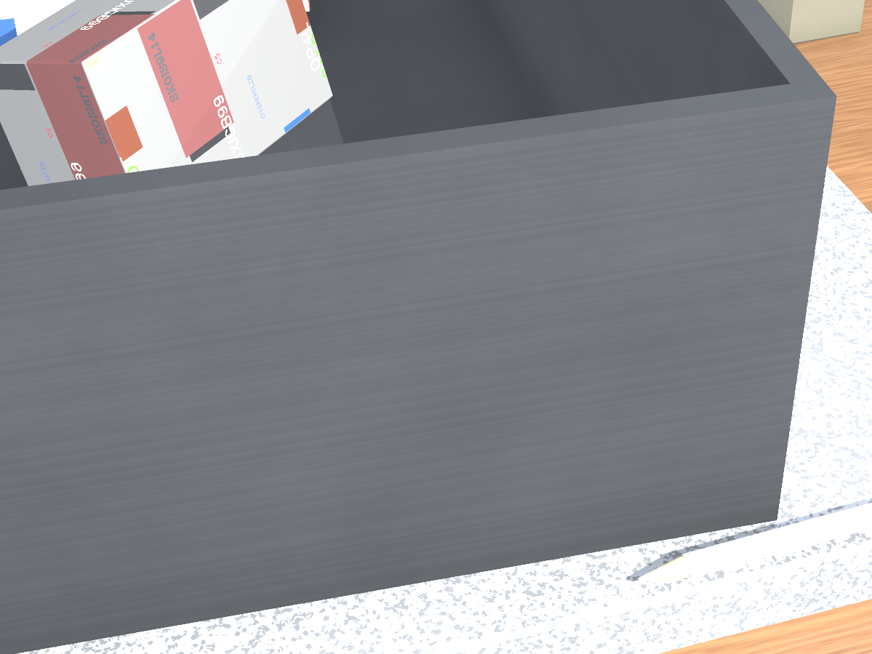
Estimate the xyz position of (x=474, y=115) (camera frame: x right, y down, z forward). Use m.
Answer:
(0.019, -0.104, 0.782)

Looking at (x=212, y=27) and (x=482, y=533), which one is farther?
(x=212, y=27)

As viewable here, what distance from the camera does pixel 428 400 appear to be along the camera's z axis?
493 millimetres

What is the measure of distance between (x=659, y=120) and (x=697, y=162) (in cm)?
2.0

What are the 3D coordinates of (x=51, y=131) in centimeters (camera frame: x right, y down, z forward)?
(-15.1, -7.7, 62.6)

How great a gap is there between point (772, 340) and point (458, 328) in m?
0.105

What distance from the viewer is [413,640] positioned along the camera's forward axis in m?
0.522

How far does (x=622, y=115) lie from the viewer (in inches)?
17.75

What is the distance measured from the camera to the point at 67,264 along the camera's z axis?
0.437m

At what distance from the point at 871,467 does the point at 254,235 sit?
26.1 cm

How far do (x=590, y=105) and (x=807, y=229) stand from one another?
0.716 ft

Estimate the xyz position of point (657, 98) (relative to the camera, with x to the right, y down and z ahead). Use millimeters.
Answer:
(82, -85, 590)

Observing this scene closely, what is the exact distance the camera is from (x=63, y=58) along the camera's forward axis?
0.601m

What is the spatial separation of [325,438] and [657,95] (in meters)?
0.193

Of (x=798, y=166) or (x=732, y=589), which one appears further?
(x=732, y=589)

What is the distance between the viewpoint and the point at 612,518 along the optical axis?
54.2cm

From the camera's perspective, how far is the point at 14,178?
74.9 centimetres

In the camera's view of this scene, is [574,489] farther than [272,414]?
Yes

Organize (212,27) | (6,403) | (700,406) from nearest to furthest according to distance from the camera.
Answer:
(6,403) → (700,406) → (212,27)

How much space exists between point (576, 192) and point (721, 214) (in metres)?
0.047

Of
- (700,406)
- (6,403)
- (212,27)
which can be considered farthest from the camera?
(212,27)

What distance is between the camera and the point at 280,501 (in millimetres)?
506

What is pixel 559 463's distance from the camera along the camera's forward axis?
1.710 feet
